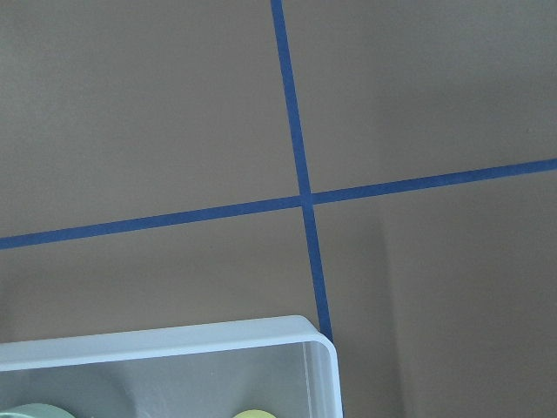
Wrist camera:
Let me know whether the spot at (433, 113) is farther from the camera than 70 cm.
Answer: No.
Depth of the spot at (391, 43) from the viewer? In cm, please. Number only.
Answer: 36.3
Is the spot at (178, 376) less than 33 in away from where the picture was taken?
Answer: Yes.
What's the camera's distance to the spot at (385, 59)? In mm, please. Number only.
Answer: 362
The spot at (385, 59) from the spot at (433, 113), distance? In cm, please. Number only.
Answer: 6.5
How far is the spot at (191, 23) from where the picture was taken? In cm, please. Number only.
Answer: 36.4
